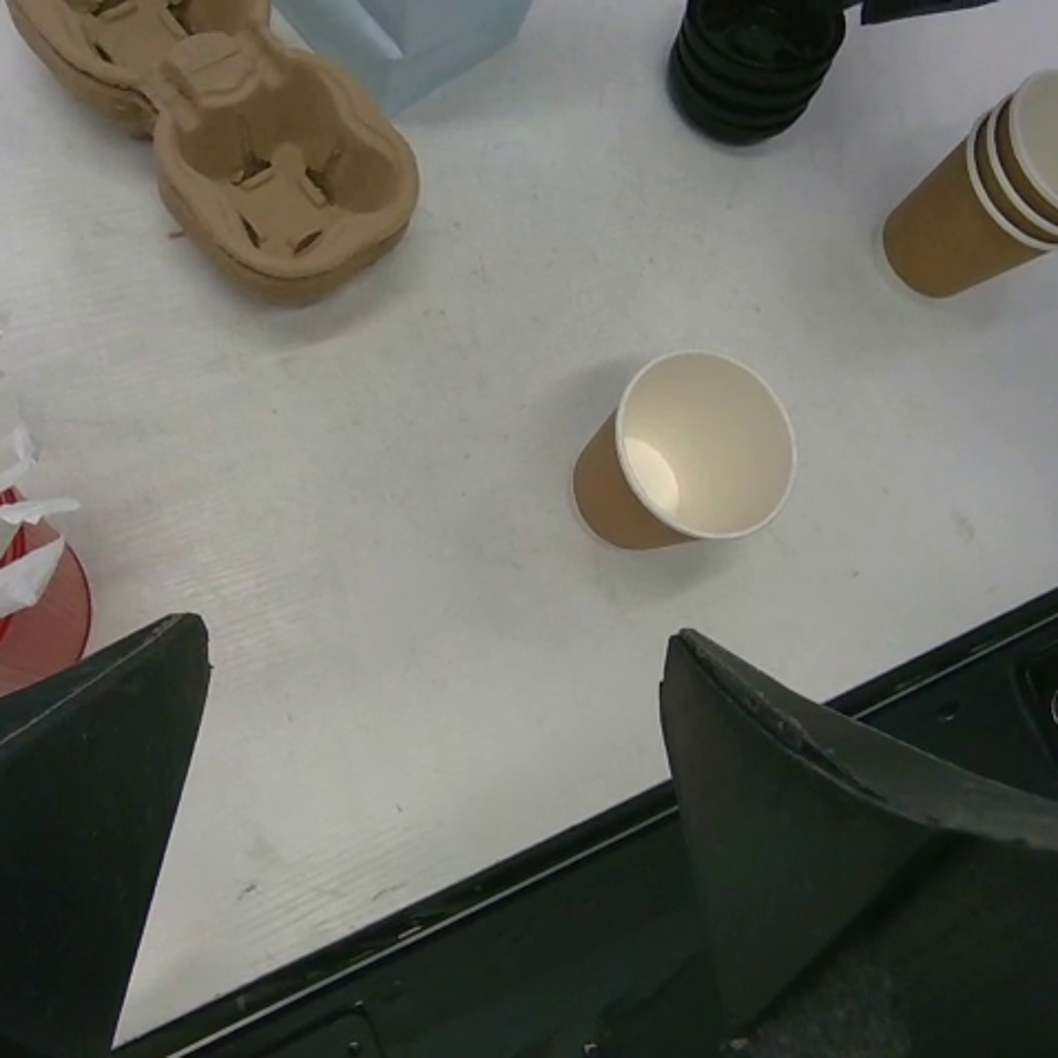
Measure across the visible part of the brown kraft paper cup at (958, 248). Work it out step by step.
Physical span ≈ 6.6 cm
Opposite edges: (917, 189), (982, 281)
Span in pixels = sqrt((982 - 917)^2 + (281 - 189)^2) = 113 px
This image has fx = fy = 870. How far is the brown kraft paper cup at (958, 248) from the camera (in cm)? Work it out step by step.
Depth = focal length * physical span / span in pixels = 870 * 6.6 / 113 = 50.8 cm
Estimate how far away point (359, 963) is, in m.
0.389
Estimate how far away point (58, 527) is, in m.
0.393
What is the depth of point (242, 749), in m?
0.395
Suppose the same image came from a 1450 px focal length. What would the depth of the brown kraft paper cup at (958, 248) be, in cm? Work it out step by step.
Depth = focal length * physical span / span in pixels = 1450 * 6.6 / 113 = 84.7 cm
